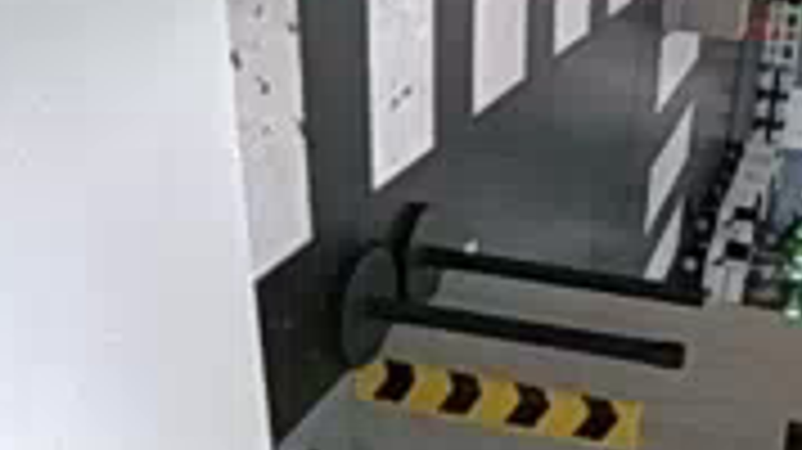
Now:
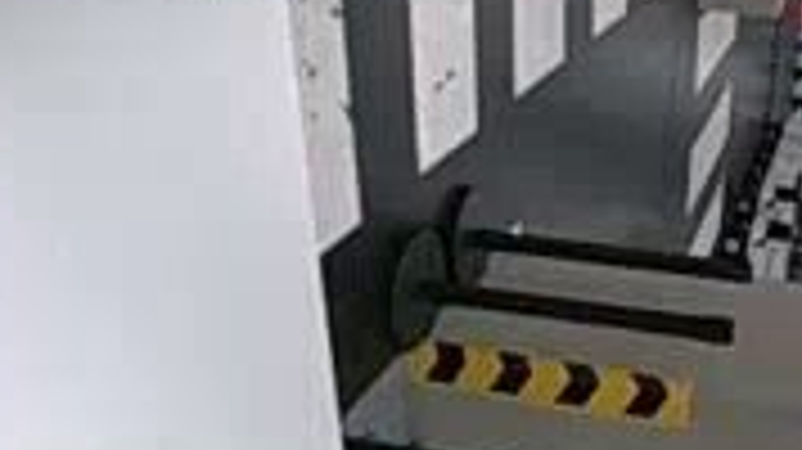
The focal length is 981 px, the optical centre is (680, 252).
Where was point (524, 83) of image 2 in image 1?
[484, 100]
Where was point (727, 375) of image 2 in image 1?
[677, 400]
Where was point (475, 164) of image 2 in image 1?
[430, 181]
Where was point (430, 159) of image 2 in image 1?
[384, 176]
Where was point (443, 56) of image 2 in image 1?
[401, 73]
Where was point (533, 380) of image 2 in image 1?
[483, 401]
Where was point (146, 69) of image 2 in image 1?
[77, 117]
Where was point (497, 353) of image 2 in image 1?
[447, 372]
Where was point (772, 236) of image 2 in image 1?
[730, 255]
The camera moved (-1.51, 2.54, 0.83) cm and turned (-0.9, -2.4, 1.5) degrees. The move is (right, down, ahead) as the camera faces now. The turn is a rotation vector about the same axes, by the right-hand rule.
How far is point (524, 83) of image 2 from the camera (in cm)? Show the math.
Match in image 1: (484, 100)
Lens distortion: small
With the camera's turn undone = (484, 100) rotated by (0.9, 2.4, -1.5) degrees = (522, 90)
Shift in y = 90 − 83 = 7 px, too small to triangulate
Estimated depth ≈ 335.1 cm
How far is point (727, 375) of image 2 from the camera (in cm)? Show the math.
Match in image 1: (677, 400)
Lens distortion: small
With the camera's turn undone = (677, 400) rotated by (0.9, 2.4, -1.5) degrees = (722, 384)
Shift in y = 384 − 375 = 9 px, too small to triangulate
Estimated depth ≈ 275.0 cm
